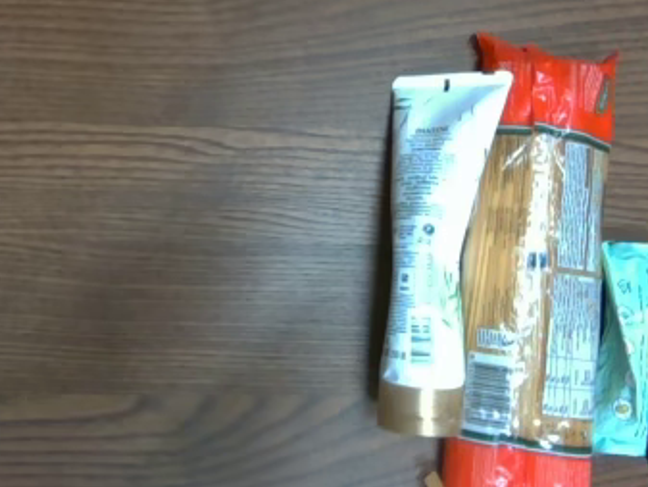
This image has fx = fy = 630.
side shift to align with the pasta pack at [531, 260] - right: 5.0 inches
remaining stroke from the gripper tips to the tube at [447, 102] - 11.4 inches
TCP advance needed to reach the pasta pack at [531, 260] - 9.2 inches
